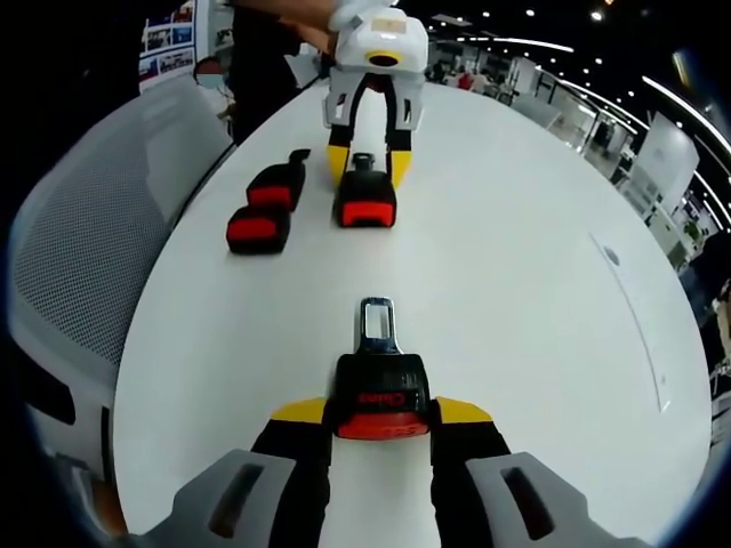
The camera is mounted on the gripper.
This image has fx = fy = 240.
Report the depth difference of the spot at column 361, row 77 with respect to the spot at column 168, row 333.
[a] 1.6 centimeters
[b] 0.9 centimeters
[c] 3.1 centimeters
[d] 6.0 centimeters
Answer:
c
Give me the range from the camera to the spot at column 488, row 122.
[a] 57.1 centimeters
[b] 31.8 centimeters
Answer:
a
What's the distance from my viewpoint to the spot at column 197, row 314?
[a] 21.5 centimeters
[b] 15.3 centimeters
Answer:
b
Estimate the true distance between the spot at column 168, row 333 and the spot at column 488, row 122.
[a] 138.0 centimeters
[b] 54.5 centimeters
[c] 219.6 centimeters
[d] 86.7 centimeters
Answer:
d
